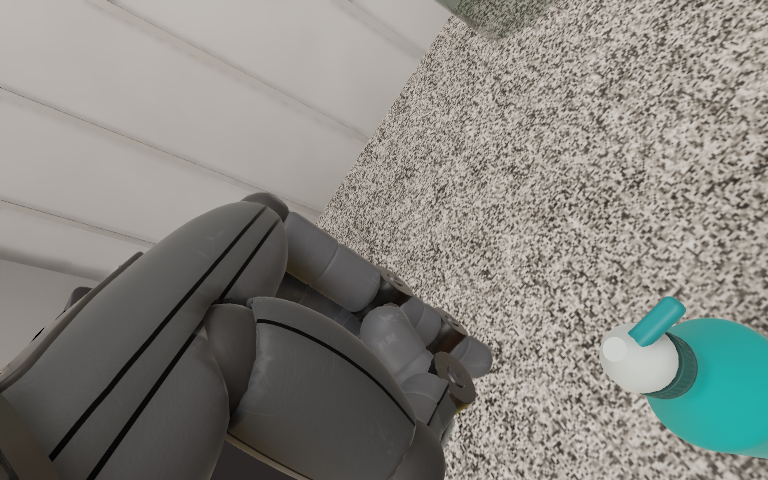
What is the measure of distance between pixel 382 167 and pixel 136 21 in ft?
1.863

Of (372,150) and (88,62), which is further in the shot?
(88,62)

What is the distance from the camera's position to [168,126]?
1104 mm

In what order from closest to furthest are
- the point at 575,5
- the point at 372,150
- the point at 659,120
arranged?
the point at 659,120, the point at 575,5, the point at 372,150

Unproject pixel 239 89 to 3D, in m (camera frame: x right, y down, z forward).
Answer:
(-0.318, -0.332, 1.110)

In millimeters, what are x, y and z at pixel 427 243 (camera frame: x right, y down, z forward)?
(61, 5, 703)

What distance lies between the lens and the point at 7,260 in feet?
3.784

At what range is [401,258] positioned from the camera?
0.738m

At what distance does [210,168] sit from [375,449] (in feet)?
3.939

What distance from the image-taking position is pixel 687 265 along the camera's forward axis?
431 mm

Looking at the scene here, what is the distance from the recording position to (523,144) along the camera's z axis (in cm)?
61.9

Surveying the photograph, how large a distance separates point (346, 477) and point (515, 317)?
0.495m

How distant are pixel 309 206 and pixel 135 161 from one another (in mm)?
430

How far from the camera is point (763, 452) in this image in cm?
25.8

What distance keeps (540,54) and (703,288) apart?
0.363 m

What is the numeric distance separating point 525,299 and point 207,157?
2.894 ft

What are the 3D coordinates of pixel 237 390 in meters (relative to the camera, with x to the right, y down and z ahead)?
(-0.022, 0.023, 0.077)

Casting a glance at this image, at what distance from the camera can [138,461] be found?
58mm

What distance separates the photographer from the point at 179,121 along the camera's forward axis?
3.628ft

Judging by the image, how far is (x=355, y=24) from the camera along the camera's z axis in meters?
1.115

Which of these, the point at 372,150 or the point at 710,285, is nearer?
the point at 710,285

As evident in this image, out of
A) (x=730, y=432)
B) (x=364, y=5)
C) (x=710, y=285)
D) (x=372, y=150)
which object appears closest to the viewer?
(x=730, y=432)

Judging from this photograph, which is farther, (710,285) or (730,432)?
(710,285)
